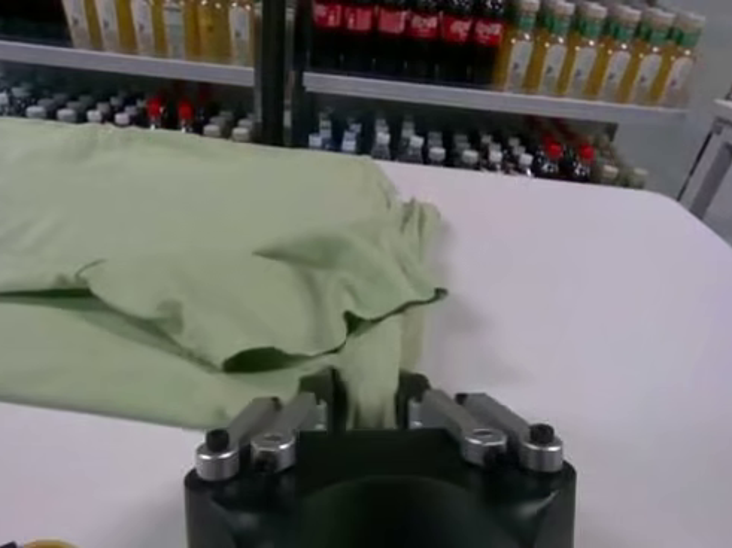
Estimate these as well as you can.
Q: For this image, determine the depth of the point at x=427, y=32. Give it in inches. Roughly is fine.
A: about 43 inches
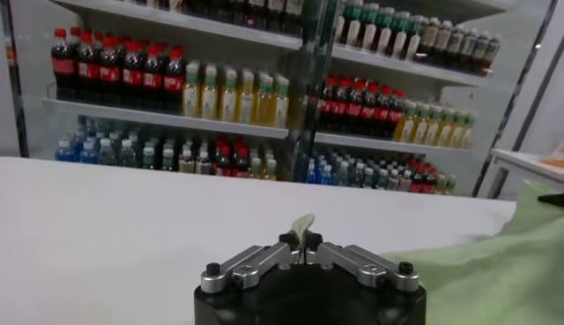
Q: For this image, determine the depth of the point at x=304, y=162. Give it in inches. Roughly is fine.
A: about 47 inches
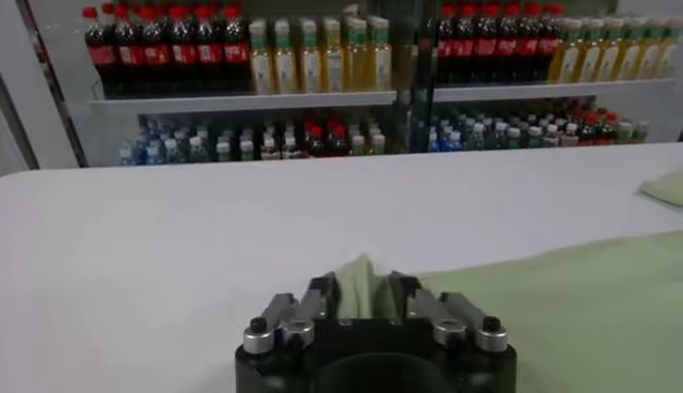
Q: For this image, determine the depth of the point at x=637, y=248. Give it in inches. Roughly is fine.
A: about 10 inches
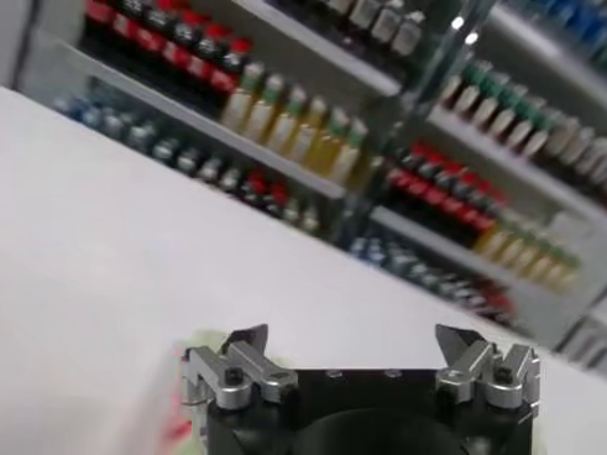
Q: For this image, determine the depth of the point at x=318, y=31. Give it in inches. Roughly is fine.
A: about 47 inches
